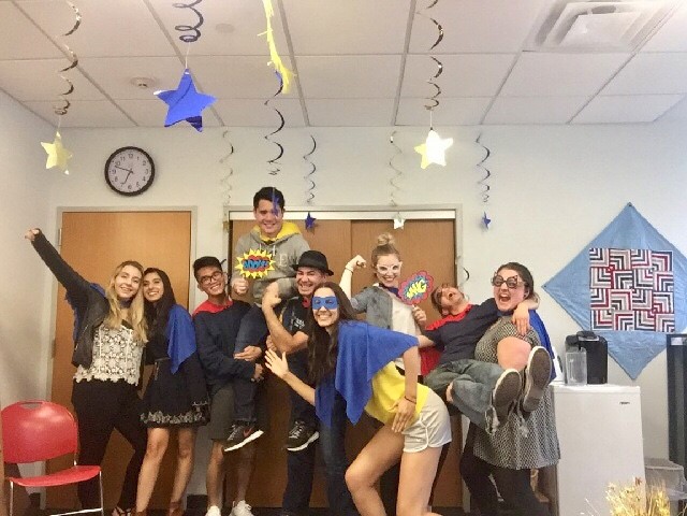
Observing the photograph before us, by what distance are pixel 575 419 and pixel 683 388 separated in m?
0.91

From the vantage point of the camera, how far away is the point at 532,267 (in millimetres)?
4191

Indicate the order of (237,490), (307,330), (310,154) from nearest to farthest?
1. (307,330)
2. (237,490)
3. (310,154)

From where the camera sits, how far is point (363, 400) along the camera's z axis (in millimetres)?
2572

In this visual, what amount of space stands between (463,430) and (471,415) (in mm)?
1421

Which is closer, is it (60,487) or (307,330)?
(307,330)

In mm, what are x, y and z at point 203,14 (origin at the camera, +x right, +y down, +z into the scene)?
(-642, -1114, 2762)

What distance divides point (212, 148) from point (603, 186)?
278 cm

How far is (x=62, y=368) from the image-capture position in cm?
415

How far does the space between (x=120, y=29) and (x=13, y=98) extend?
1.33 m

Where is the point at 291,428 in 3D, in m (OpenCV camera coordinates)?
(-0.29, 0.93, 3.31)

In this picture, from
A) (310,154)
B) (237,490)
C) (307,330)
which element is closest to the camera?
(307,330)

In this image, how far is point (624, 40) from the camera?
119 inches

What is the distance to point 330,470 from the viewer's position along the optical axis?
3.05 meters

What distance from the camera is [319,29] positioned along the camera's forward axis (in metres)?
2.90

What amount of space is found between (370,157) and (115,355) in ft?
7.03

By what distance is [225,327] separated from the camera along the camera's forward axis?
140 inches

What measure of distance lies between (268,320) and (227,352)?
1.62 feet

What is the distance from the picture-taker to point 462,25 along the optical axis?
2.86 metres

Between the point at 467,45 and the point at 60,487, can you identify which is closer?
the point at 467,45

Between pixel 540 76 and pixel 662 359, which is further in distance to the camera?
pixel 662 359

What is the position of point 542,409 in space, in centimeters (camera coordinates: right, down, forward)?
(92, 70, 278)

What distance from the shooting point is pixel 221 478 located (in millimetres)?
3508
